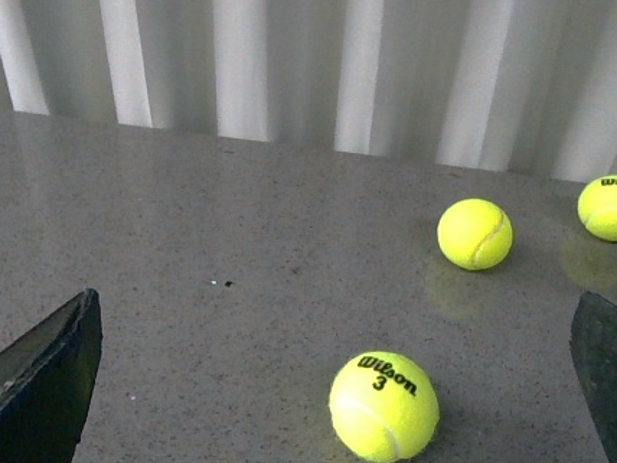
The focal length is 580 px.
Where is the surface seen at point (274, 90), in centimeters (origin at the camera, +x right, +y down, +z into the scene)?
(-4.3, -17.6, 70.8)

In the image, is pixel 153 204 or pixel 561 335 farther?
pixel 153 204

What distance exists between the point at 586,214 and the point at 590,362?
581 mm

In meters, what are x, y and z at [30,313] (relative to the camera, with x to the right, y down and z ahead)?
(-0.229, 0.068, 0.466)

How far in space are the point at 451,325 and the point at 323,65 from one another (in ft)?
1.148

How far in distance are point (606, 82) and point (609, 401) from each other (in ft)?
2.136

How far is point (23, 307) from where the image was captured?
472mm

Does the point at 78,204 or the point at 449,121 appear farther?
the point at 449,121

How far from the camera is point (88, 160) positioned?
0.688 metres

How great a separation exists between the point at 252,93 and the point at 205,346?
367 millimetres

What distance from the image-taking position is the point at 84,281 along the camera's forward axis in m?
0.504

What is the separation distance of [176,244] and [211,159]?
181mm

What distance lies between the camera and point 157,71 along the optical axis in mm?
710

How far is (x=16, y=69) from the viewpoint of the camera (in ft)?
2.424

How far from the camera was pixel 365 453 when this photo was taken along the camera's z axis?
1.192 feet

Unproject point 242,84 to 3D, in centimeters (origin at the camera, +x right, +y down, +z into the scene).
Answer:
(-8.2, -18.3, 70.5)

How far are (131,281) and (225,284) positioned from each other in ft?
0.274

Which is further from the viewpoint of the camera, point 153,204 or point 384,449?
point 153,204

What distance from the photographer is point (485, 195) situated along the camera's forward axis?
26.56 inches

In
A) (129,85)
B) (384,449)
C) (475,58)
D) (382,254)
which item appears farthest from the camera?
(129,85)

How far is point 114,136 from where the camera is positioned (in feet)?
2.441

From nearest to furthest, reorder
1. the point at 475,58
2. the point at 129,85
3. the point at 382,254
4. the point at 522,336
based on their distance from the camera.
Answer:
the point at 522,336, the point at 382,254, the point at 475,58, the point at 129,85

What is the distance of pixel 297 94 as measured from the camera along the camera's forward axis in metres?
0.709
